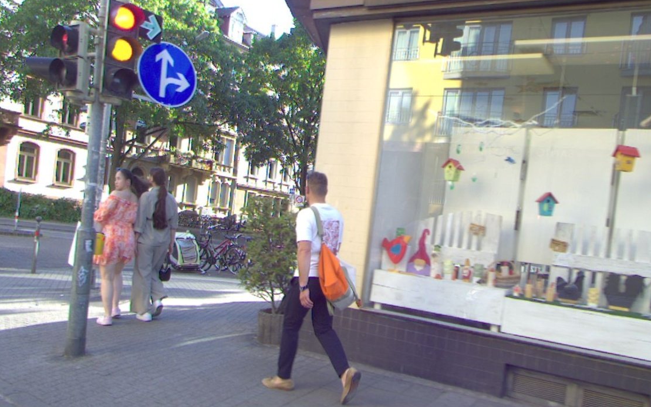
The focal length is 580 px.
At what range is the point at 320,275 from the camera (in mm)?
4494

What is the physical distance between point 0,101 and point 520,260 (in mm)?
31061

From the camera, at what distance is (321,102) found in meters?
5.89

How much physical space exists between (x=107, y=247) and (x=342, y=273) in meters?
3.02

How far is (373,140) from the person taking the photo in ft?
18.6

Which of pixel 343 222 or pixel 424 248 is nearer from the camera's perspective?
pixel 343 222

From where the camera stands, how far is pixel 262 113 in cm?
3552

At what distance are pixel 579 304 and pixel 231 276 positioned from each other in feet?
35.4

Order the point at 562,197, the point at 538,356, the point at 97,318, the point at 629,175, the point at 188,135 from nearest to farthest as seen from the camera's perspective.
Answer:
the point at 538,356
the point at 629,175
the point at 562,197
the point at 97,318
the point at 188,135

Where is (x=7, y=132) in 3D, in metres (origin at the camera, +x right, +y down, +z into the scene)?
(-18.84, -3.98, 37.39)

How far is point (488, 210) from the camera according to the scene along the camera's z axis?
5.66 m

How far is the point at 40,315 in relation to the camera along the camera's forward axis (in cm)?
719

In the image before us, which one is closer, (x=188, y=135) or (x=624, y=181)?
(x=624, y=181)

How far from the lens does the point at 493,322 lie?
4.85m

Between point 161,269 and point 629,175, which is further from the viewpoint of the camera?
point 161,269

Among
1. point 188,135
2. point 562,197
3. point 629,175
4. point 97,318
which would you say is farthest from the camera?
point 188,135

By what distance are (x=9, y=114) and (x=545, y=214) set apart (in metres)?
38.5

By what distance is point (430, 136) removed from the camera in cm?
635

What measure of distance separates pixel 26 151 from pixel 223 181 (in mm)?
16820

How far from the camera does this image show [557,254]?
197 inches

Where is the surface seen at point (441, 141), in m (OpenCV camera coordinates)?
(1.28, -0.65, 6.32)

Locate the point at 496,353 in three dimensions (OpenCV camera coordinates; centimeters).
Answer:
(146, 122, 473)

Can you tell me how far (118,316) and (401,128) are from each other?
3.84 metres
